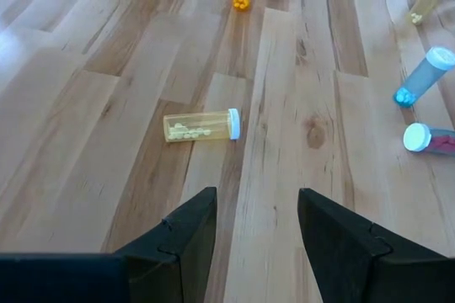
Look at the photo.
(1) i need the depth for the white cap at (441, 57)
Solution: 25 centimeters
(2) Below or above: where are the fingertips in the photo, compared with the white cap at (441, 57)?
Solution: below
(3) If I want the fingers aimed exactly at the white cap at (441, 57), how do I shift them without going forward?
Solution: right: 18 centimeters, up: 5 centimeters
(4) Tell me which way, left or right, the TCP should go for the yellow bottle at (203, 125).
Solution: left
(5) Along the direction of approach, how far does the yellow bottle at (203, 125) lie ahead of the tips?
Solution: 15 centimeters
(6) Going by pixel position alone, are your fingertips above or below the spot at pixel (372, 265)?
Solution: above
